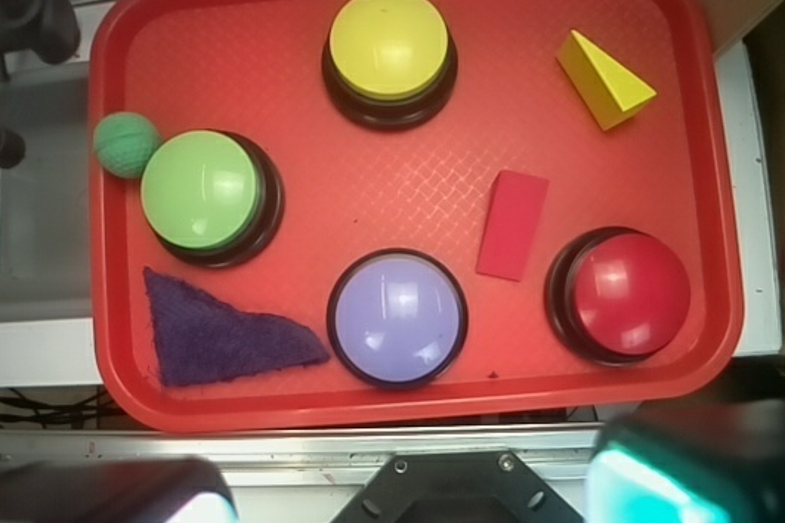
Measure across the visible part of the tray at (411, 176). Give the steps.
True span ≈ 43.0 cm
Edges: (92, 206), (726, 164)
Apparent span = √((726 − 92)² + (206 − 164)²) = 635 px
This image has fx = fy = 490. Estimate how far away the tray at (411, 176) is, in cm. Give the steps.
Depth = focal length × true span ÷ apparent span = 490 × 43.0 ÷ 635 = 33.2 cm
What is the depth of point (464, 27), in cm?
33.0
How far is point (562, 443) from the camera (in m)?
0.305
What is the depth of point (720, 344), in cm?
31.4
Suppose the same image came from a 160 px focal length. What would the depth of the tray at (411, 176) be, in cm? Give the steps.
Depth = focal length × true span ÷ apparent span = 160 × 43.0 ÷ 635 = 10.8 cm
